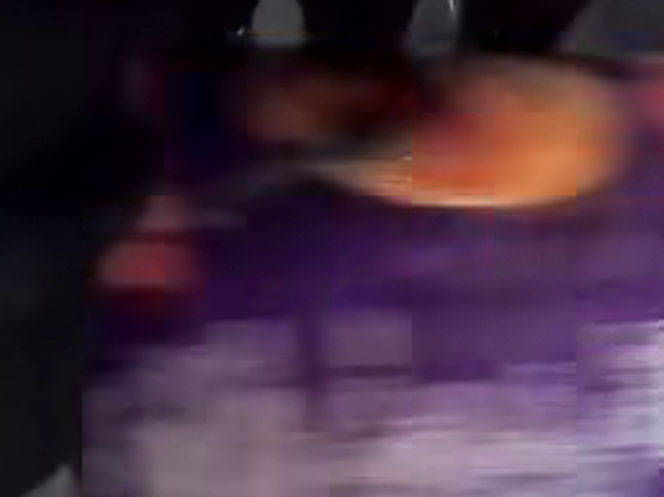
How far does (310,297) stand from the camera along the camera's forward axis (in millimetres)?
74

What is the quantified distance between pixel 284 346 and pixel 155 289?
1.3cm

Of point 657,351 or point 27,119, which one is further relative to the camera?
point 657,351

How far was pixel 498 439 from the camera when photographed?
7.7 centimetres

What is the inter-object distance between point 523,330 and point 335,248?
0.063 ft

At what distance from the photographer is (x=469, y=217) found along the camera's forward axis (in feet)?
0.255

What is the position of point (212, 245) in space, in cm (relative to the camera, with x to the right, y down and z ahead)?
(-1.1, 0.0, 7.3)

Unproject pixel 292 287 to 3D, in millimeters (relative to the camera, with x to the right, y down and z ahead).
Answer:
(-4, 4, 73)

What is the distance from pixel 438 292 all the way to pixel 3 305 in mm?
40

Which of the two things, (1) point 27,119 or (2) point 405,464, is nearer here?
(1) point 27,119

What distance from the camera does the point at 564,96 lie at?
0.283 ft

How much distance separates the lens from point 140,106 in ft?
0.254

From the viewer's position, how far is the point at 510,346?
76 mm

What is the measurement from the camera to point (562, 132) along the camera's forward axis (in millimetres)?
83

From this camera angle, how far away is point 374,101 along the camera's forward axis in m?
0.082

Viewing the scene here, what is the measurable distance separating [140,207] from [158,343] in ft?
0.045

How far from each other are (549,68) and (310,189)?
31 millimetres

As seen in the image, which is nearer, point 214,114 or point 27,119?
point 27,119

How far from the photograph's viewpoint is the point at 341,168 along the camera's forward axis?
0.078 meters

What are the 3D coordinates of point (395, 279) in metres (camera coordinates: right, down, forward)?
(0.006, 0.003, 0.075)

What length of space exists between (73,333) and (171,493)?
0.92 inches
